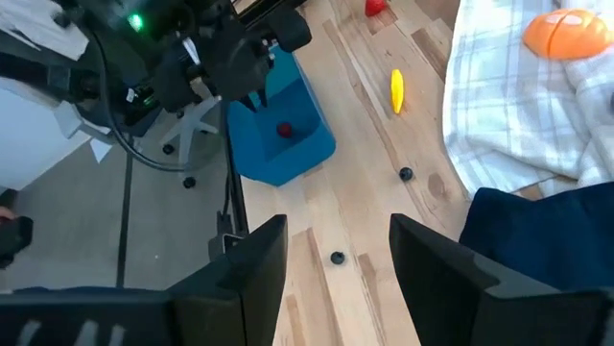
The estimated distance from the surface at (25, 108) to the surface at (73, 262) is 131 cm.
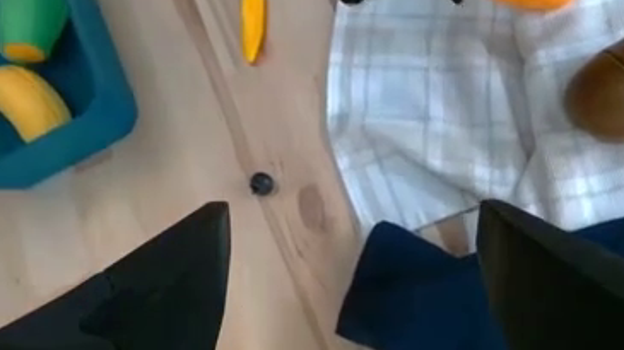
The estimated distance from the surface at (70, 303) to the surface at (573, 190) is 29 cm.
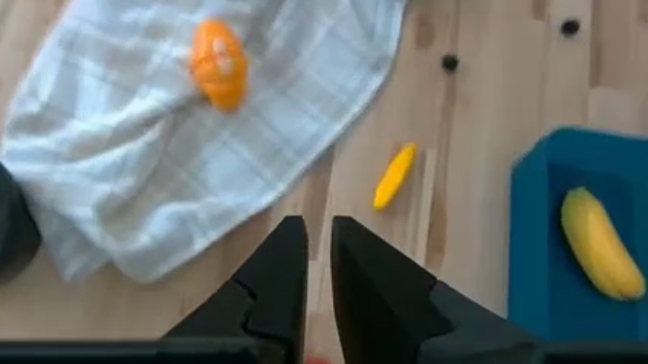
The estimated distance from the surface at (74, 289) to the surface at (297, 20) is 29 cm.
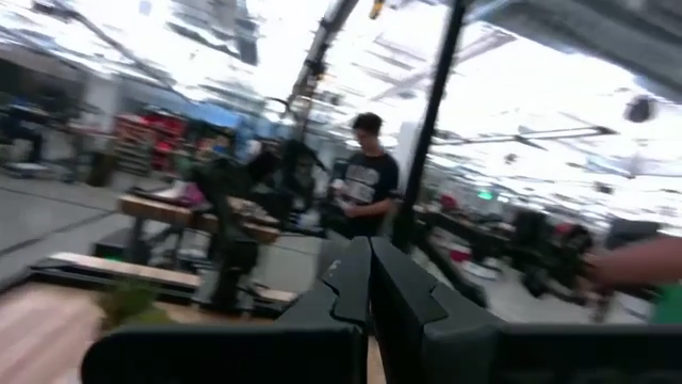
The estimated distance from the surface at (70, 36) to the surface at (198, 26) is 179 cm.
